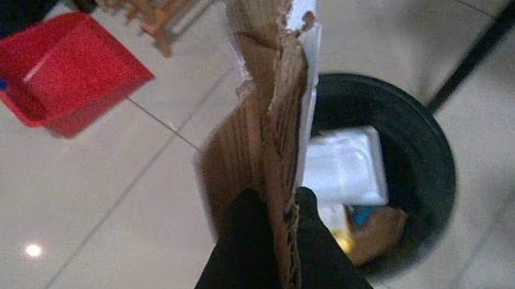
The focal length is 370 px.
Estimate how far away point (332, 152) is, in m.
0.504
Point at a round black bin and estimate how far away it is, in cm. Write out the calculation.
Pixel: (418, 160)
Edges: (357, 75), (422, 256)
Apparent size = √((422 - 357)² + (256 - 75)²) = 192 px
True size ≈ 23.3 cm
Depth = focal length × true size / apparent size = 370 × 23.3 / 192 = 44.9 cm
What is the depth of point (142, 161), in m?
0.739
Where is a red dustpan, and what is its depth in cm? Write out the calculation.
Pixel: (95, 75)
Edges: (8, 106), (107, 33)
Apparent size = √((107 - 8)² + (106 - 33)²) = 123 px
True size ≈ 26.0 cm
Depth = focal length × true size / apparent size = 370 × 26.0 / 123 = 78.2 cm
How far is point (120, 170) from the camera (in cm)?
73.9
